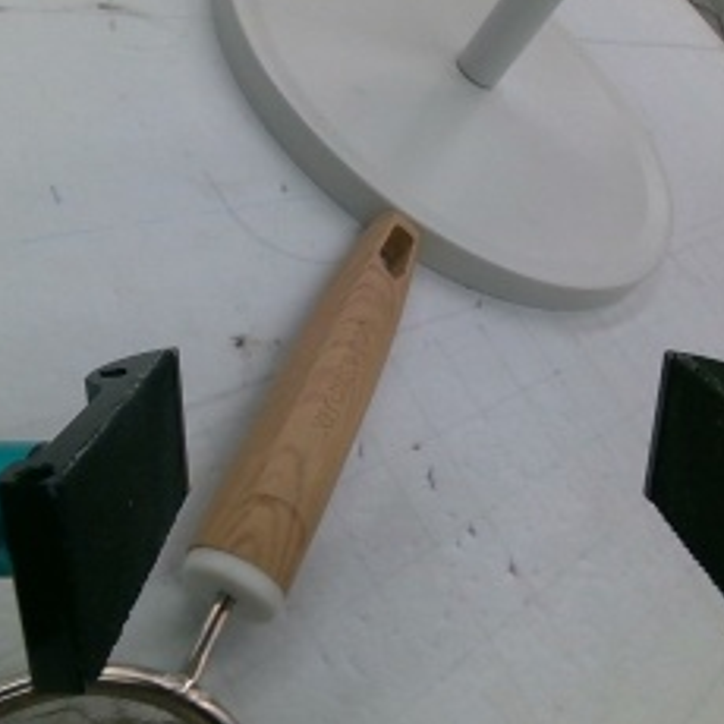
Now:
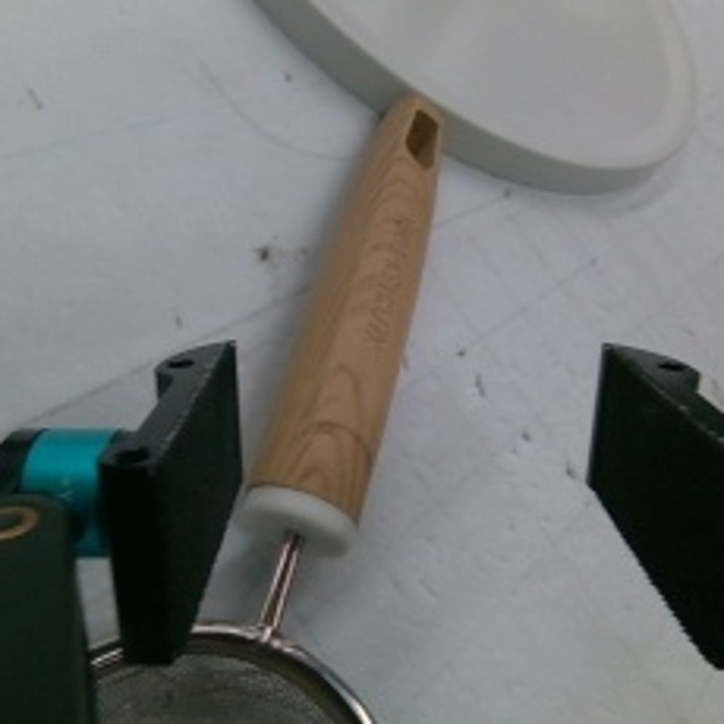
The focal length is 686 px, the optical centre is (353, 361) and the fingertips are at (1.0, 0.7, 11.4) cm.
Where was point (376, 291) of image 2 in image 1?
[330, 382]
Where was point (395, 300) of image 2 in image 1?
[348, 392]
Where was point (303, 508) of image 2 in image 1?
[236, 571]
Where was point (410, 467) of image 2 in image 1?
[352, 548]
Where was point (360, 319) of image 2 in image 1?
[311, 406]
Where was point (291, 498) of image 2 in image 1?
[225, 561]
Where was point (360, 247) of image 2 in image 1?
[322, 341]
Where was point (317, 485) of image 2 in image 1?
[250, 551]
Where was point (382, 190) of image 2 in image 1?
[351, 293]
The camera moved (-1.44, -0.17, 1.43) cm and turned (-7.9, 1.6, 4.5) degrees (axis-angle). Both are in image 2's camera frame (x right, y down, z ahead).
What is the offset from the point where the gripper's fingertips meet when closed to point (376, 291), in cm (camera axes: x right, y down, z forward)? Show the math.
Same point in image 1: (330, 382)
Lens distortion: small
Corrected for the turn = (330, 382) rotated by (7.9, -1.6, -4.5) degrees = (309, 290)
Disparity in x = 309 - 376 = -67 px
Pixels from centre = 309 - 353 = -44 px
Depth = (focal length × move right - pixels from centre × move ahead) / disparity = (686 × (-1.44) - (-44) × 1.43) / (-67) = (-987.84 - (-62.92)) / (-67) = -924.92 / (-67) = 13.8 cm
Right of the camera = (x - centre x) × depth / focal length = (376 - 353) × 13.8 / 686 = 0.5 cm
Down from the camera = (y - centre y) × depth / focal length = (291 - 361) × 13.8 / 686 = -1.4 cm
From the fingertips = (right, down, depth) - fingertips = (0.5, -1.4, 13.8) - (1.0, 0.7, 11.4) = (-0.5, -2.1, 2.4) cm
If I closed now, would that point be between the fingertips? no
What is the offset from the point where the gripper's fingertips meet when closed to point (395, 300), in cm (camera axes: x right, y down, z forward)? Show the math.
Same point in image 1: (348, 392)
Lens distortion: small
Corrected for the turn = (348, 392) rotated by (7.9, -1.6, -4.5) degrees = (328, 298)
Disparity in x = 328 - 395 = -67 px
Pixels from centre = 328 - 353 = -25 px
Depth = (focal length × move right - pixels from centre × move ahead) / disparity = (686 × (-1.44) - (-25) × 1.43) / (-67) = (-987.84 - (-35.75)) / (-67) = -952.09 / (-67) = 14.2 cm
Right of the camera = (x - centre x) × depth / focal length = (395 - 353) × 14.2 / 686 = 0.9 cm
Down from the camera = (y - centre y) × depth / focal length = (300 - 361) × 14.2 / 686 = -1.3 cm
From the fingertips = (right, down, depth) - fingertips = (0.9, -1.3, 14.2) - (1.0, 0.7, 11.4) = (-0.1, -2.0, 2.8) cm
If I closed now, would that point be between the fingertips? no
